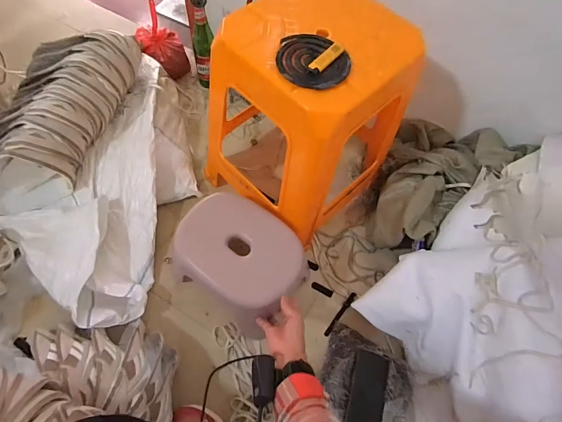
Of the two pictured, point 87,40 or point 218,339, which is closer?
point 218,339

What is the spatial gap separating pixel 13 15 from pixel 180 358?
1482 mm

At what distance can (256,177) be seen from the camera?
1060 millimetres

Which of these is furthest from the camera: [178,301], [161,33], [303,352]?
[161,33]

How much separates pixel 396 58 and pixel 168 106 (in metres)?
0.70

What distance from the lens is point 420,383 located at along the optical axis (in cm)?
75.2

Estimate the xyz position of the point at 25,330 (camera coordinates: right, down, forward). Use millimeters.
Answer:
(-609, 284, 763)

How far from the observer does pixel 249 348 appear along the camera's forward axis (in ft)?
2.59

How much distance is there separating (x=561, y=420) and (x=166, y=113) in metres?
1.09

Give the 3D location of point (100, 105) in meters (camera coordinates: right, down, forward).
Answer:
(-0.477, -0.279, 0.855)

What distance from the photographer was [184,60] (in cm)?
115.0

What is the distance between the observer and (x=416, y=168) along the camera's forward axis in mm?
857

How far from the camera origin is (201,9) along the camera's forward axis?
93.9 cm

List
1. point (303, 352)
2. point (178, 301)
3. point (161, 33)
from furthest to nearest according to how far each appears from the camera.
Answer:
point (161, 33)
point (178, 301)
point (303, 352)

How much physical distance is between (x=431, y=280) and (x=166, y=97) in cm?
90.6

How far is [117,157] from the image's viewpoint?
861 millimetres

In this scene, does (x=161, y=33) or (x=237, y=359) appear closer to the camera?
(x=237, y=359)

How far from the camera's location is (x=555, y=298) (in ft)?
2.27

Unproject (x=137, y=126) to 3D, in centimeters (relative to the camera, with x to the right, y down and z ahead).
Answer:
(-39.9, -23.4, 90.1)

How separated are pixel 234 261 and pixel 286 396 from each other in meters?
0.30

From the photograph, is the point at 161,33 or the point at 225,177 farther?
the point at 161,33

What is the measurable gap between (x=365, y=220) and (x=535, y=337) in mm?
439

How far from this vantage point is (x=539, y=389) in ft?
1.91
